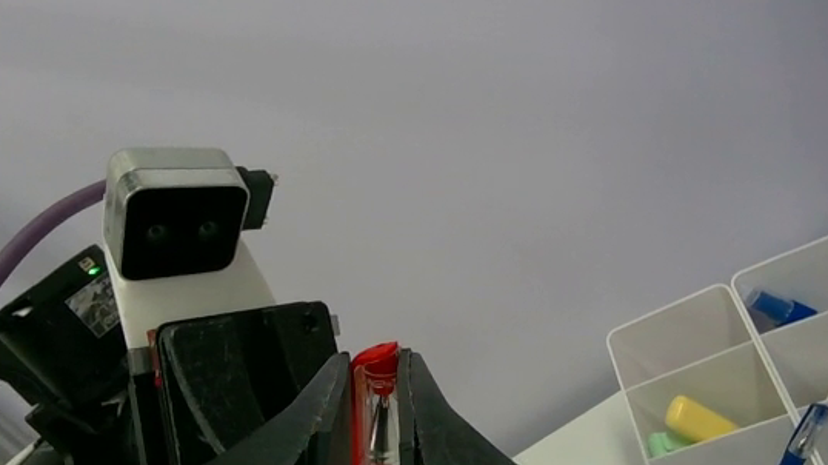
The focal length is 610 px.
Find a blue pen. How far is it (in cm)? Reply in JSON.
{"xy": [801, 447], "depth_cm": 34.6}
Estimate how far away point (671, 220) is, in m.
0.588
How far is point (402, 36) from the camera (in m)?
0.528
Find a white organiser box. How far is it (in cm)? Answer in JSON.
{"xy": [677, 336], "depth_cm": 46.0}
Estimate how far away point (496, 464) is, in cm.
8.1
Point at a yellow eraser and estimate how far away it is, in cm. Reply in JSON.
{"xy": [697, 424], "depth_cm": 39.6}
